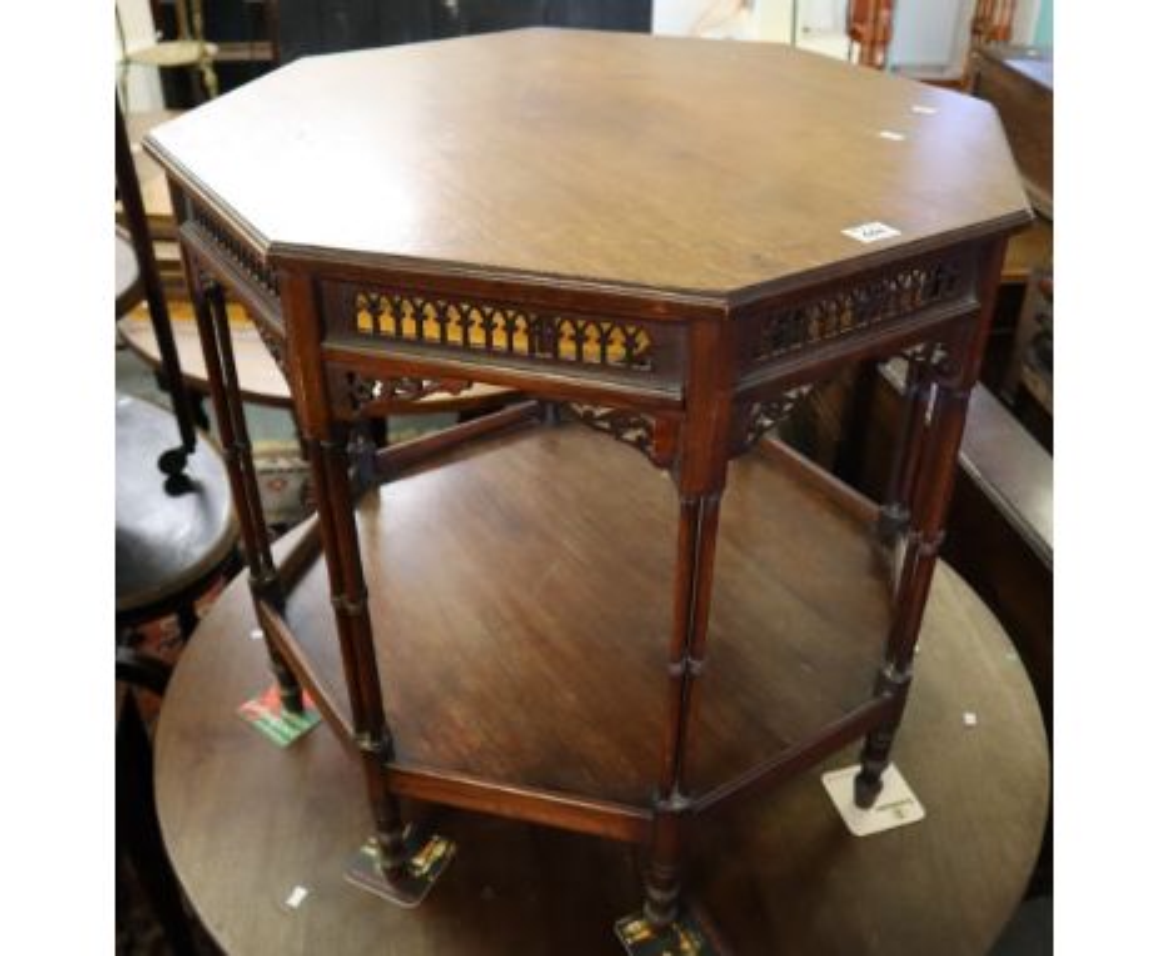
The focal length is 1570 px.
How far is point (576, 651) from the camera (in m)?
1.861
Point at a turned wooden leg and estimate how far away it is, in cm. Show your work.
Location: (356, 644)
Endpoints: (326, 444), (391, 879)
Apparent size = √((391 - 326)² + (879 - 444)²) = 440 px
Actual size ≈ 44.0 cm
Depth = focal length · actual size / apparent size = 1570 · 44.0 / 440 = 157.0 cm
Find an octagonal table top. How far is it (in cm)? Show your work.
Location: (596, 158)
Endpoints: (146, 143), (1017, 181)
Apparent size = √((1017 - 146)² + (181 - 143)²) = 872 px
Actual size ≈ 85.4 cm
Depth = focal length · actual size / apparent size = 1570 · 85.4 / 872 = 153.8 cm
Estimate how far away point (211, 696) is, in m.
2.005
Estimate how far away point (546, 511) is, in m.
2.123
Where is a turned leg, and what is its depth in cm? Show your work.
Location: (238, 466)
Endpoints: (188, 271), (294, 711)
Apparent size = √((294 - 188)² + (711 - 271)²) = 453 px
Actual size ≈ 50.5 cm
Depth = focal length · actual size / apparent size = 1570 · 50.5 / 453 = 175.0 cm
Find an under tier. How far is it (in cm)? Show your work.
Location: (591, 614)
Endpoints: (286, 614), (887, 619)
Apparent size = √((887 - 286)² + (619 - 614)²) = 601 px
Actual size ≈ 73.8 cm
Depth = focal length · actual size / apparent size = 1570 · 73.8 / 601 = 192.8 cm
